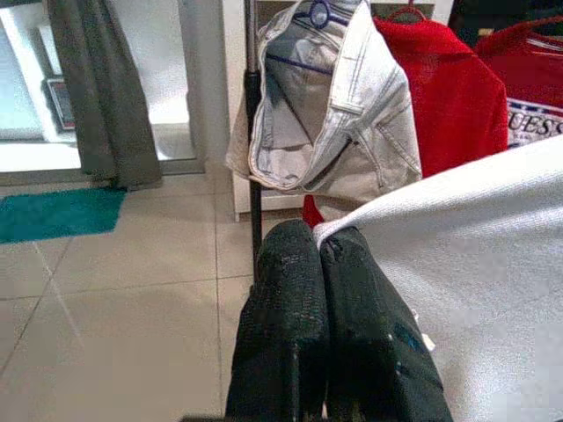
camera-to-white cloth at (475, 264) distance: 105 millimeters
